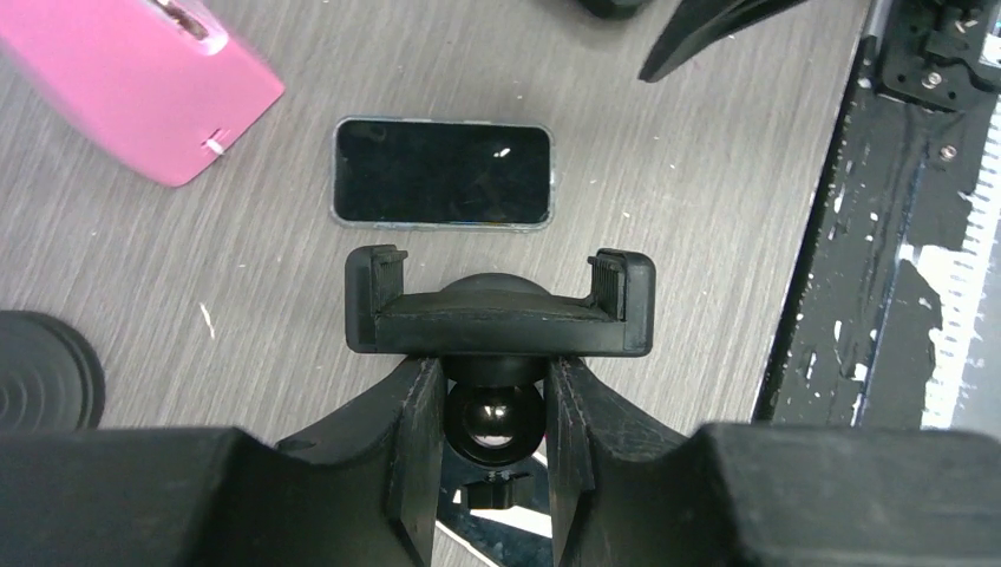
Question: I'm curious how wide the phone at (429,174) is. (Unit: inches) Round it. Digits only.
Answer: 3

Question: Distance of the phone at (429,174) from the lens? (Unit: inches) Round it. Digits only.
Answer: 14

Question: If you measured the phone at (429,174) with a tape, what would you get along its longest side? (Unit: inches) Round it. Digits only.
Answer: 6

